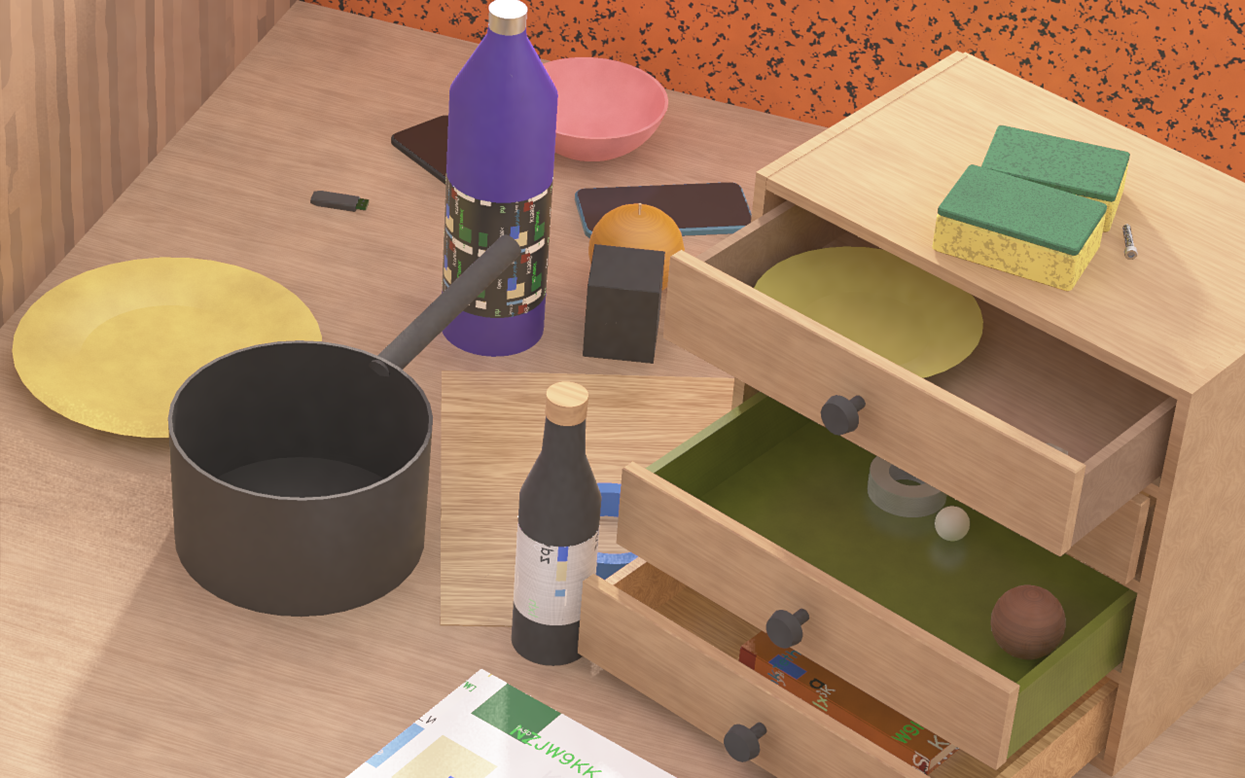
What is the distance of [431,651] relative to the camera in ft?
8.090

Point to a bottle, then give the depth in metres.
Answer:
(500, 184), 2.667 metres

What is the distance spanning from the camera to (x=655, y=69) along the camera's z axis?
10.261 ft

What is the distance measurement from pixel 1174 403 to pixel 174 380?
884 millimetres

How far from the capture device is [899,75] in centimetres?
304.0

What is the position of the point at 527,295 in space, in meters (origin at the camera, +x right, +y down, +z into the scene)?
(-0.079, -0.078, 2.745)

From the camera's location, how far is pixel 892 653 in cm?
227.6

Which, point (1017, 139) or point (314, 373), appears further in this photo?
point (314, 373)

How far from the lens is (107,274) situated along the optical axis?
2804 mm

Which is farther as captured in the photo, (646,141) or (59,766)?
(646,141)

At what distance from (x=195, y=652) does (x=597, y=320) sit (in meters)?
0.496

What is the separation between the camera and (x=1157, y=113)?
116.93 inches

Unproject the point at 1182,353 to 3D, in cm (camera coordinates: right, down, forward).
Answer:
(37.9, -2.4, 223.0)

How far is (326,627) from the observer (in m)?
2.479

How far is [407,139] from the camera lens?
3.018 meters

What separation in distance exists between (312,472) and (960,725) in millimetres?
622

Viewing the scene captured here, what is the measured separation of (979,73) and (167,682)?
76.4 centimetres

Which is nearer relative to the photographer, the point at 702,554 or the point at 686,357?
the point at 702,554
